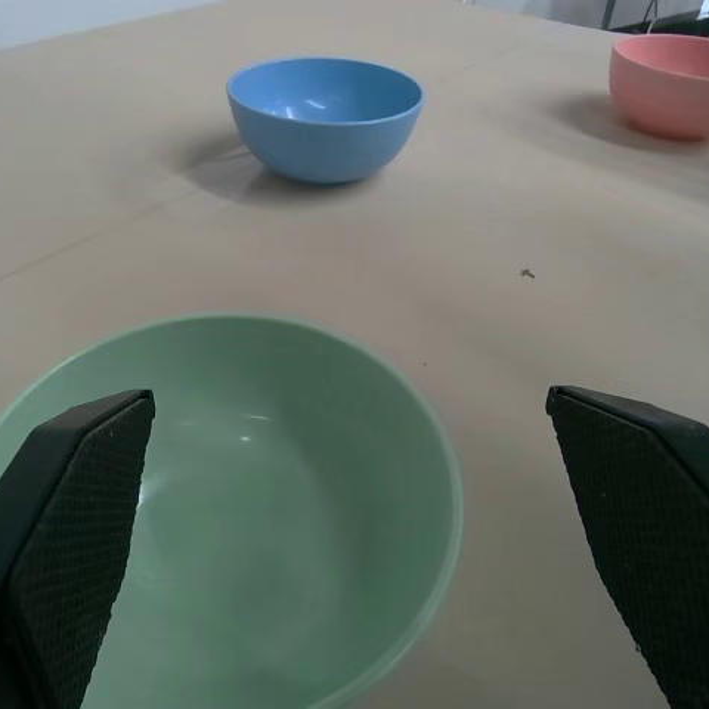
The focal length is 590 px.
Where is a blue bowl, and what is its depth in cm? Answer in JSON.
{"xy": [322, 107], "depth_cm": 44.0}
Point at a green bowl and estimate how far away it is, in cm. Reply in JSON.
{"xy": [300, 520], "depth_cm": 20.4}
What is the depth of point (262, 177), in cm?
40.3
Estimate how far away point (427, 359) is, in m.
0.270
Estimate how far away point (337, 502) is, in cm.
20.4
